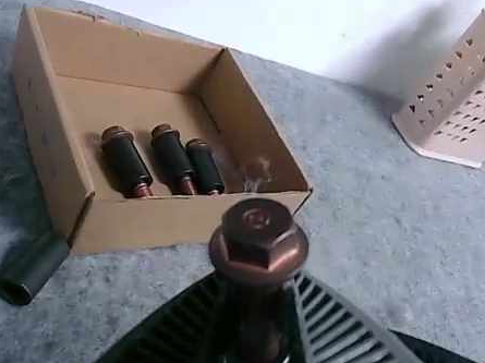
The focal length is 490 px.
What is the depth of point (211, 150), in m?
0.352
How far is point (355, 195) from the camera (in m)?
0.450
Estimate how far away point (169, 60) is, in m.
0.378
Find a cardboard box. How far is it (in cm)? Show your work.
Location: (88, 74)
Endpoints: (30, 150), (250, 84)
Size in pixels = √((250 - 30)² + (150 - 84)²) = 230 px
Real size ≈ 16.2 cm
Depth = focal length · real size / size in pixels = 490 · 16.2 / 230 = 34.5 cm
